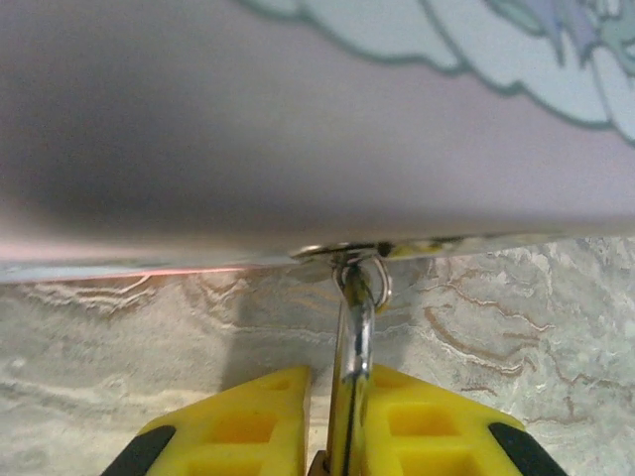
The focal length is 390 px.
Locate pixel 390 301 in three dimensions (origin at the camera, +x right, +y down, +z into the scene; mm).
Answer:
(20, 19, 115)

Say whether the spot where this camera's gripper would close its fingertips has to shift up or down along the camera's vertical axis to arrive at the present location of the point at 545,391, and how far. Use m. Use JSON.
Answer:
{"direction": "down", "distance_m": 0.024}

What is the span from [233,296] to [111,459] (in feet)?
0.13

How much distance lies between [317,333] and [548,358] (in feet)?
0.35

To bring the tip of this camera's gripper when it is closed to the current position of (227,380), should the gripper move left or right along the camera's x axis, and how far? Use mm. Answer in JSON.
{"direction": "left", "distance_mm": 23}

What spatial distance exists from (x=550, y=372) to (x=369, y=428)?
0.403ft

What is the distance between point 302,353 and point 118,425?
0.139 feet

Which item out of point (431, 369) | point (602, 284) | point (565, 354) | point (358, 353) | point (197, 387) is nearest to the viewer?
point (358, 353)

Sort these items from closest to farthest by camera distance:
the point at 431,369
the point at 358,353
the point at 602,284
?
the point at 358,353
the point at 431,369
the point at 602,284

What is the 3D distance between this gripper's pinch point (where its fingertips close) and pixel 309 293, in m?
0.02

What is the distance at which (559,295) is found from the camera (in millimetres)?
163

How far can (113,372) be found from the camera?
0.252 feet

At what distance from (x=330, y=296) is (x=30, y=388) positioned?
6.7 cm

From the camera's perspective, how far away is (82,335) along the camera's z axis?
7.5cm

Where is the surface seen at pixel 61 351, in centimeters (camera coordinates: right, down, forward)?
(-4.9, 2.1, 7.3)

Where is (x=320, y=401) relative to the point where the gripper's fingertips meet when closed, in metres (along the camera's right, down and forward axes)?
(-0.002, 0.006, 0.006)

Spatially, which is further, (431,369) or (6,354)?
(431,369)

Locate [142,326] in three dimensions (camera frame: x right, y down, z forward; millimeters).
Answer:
(-38, 18, 81)

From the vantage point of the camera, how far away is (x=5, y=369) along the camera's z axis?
0.07 m

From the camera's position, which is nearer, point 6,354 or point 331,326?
point 6,354

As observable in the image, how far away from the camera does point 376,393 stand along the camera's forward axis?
7.3 centimetres

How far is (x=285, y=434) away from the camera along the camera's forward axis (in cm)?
6.1

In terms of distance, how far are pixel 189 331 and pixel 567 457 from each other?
15.3 cm

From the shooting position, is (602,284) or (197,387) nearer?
(197,387)

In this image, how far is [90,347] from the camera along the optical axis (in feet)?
0.25

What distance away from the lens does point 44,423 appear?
0.07m

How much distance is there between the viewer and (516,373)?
0.462 ft
